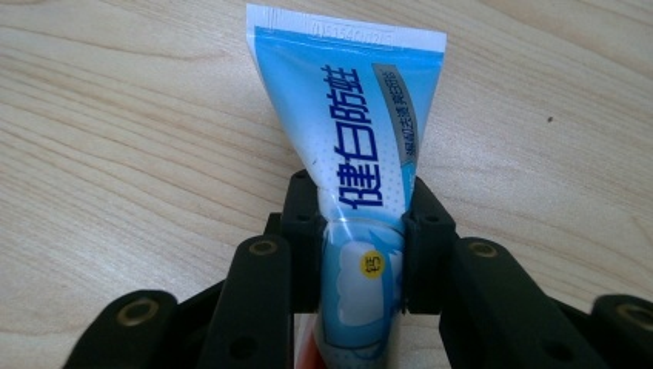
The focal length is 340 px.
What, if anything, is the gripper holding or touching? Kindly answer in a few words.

A blue and white toothpaste tube.

how far away is the toothpaste tube @ (347, 131) from the camera in this shot

8.2 cm.

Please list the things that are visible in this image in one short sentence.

A blue and white tube with Chinese lettering, a black two-fingered gripper, a partly hidden red object and a light wood-grain surface are visible.

how far away is the spot at pixel (318, 163) from the camera in this shot

8.1 cm.

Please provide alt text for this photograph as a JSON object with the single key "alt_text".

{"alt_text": "A black robotic gripper grasping a blue and white toothpaste tube above a light wood-grain surface."}

